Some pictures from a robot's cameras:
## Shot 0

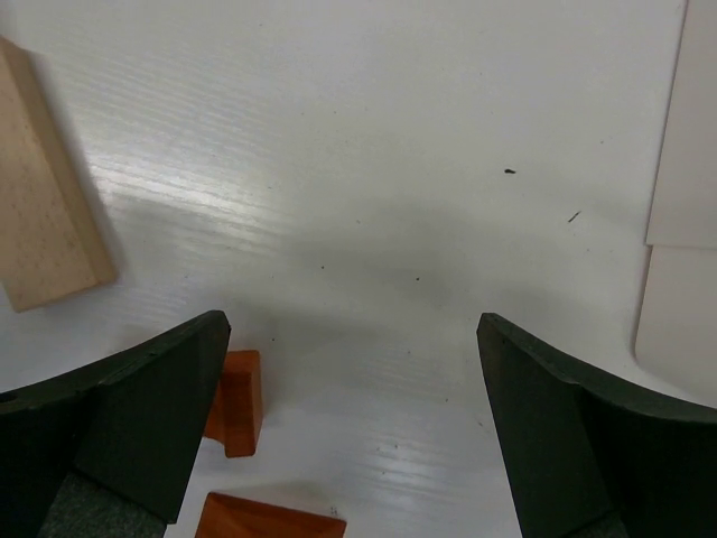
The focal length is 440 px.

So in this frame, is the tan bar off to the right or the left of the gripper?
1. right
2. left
2
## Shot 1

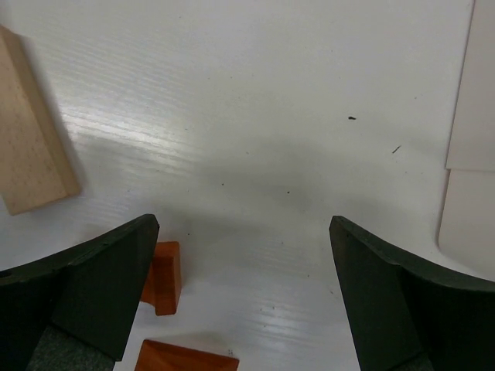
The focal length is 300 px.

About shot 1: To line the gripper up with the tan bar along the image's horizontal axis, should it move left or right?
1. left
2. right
1
